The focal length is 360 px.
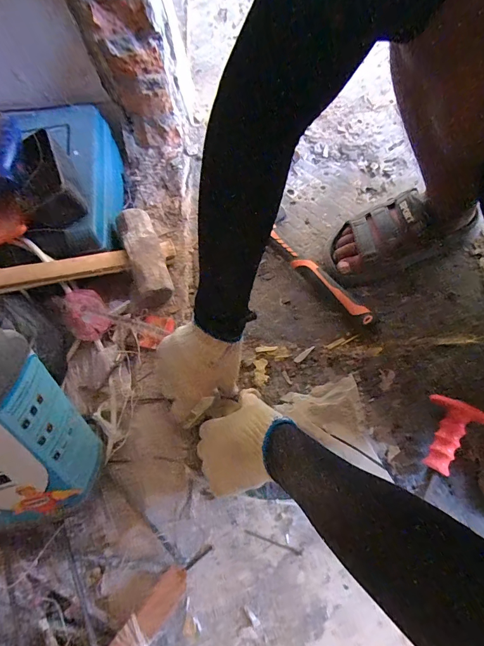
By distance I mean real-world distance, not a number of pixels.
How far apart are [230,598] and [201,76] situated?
992mm

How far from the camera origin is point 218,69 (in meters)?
0.842

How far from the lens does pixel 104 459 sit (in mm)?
561

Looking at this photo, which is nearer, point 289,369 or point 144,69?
point 289,369

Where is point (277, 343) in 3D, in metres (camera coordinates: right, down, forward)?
(0.060, 0.034, 0.587)

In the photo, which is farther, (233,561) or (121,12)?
(121,12)

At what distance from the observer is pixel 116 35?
597mm

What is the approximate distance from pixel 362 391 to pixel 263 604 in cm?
31.3

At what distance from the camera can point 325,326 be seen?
0.583m

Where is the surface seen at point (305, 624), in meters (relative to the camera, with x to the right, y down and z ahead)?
(0.081, 0.384, 0.447)

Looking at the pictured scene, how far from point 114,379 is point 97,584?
28.3 cm

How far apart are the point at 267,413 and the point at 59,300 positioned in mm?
404

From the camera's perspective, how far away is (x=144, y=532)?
0.511m

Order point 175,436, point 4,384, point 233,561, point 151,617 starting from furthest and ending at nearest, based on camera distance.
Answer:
point 175,436, point 233,561, point 151,617, point 4,384

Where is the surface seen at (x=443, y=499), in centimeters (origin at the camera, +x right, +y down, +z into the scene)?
(28.1, 24.5, 47.7)

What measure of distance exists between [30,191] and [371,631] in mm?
782

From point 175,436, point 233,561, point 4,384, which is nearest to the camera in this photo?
point 4,384

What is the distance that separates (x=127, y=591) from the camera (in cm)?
48.6

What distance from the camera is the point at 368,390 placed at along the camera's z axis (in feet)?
1.769

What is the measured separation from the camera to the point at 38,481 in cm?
42.7

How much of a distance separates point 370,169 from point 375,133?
0.094 m

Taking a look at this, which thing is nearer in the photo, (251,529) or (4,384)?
(4,384)

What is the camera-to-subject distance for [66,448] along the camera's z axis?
1.448 ft
